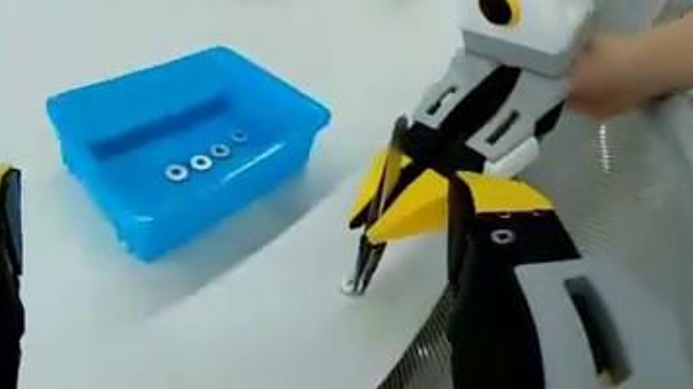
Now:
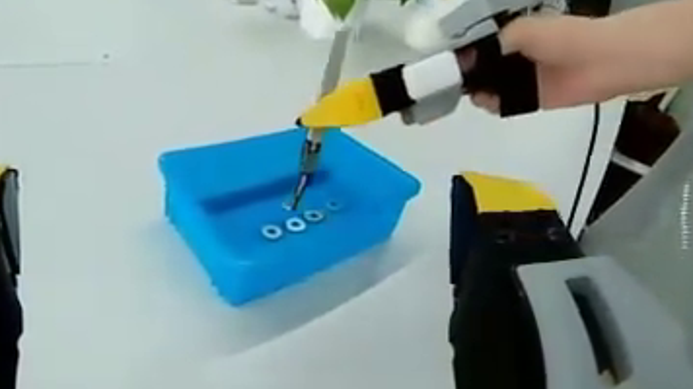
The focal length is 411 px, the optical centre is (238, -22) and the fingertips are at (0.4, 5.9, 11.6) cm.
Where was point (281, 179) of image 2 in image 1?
[179, 112]
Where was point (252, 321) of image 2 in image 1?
[164, 275]
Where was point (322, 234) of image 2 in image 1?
[230, 172]
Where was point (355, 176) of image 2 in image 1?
[258, 103]
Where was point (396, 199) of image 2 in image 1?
[304, 129]
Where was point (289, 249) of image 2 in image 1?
[197, 193]
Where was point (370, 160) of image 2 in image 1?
[272, 85]
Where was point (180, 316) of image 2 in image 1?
[88, 277]
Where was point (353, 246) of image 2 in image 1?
[264, 183]
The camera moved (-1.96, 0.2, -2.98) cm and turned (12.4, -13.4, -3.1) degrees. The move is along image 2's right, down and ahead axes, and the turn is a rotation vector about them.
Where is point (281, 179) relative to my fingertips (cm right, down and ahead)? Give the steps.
Same point in image 1: (179, 112)
Lens distortion: too large to triangulate
Estimated depth ≈ 33.6 cm
Right of the camera ≈ 3.8 cm
Down from the camera ≈ 18.1 cm
Offset = (right, down, depth) − fingertips = (3.8, 18.1, 33.6) − (0.4, 5.9, 11.6) = (3.4, 12.2, 22.0) cm
Between the fingers? no
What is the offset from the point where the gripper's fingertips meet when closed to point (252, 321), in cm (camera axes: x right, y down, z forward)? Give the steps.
Same point in image 1: (164, 275)
Lens distortion: too large to triangulate
Estimated depth ≈ 18.6 cm
Right of the camera ≈ 0.8 cm
Down from the camera ≈ 21.0 cm
Offset = (right, down, depth) − fingertips = (0.8, 21.0, 18.6) − (0.4, 5.9, 11.6) = (0.4, 15.1, 7.0) cm
Between the fingers? no
